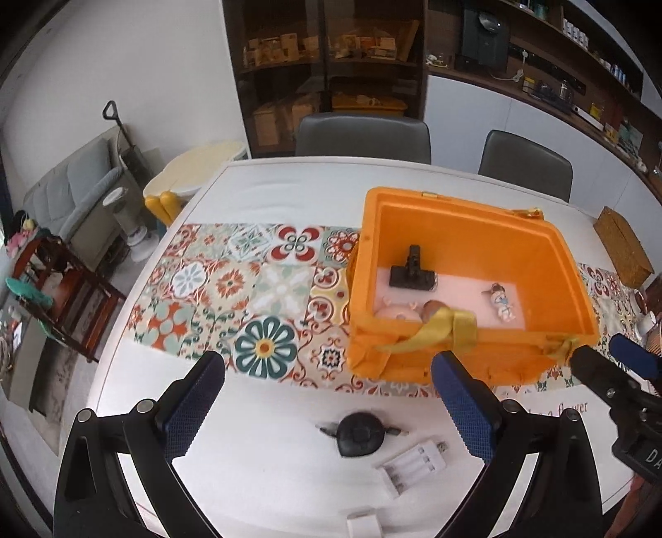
Is it the case that point column 272, row 216 is closer to the camera than point column 327, row 117? Answer yes or no.
=> yes
Camera-to-point column 210, row 77 range?
=> 103.1 cm
how far away is point column 274, row 434 from the camera in this shot
=> 26.5 cm
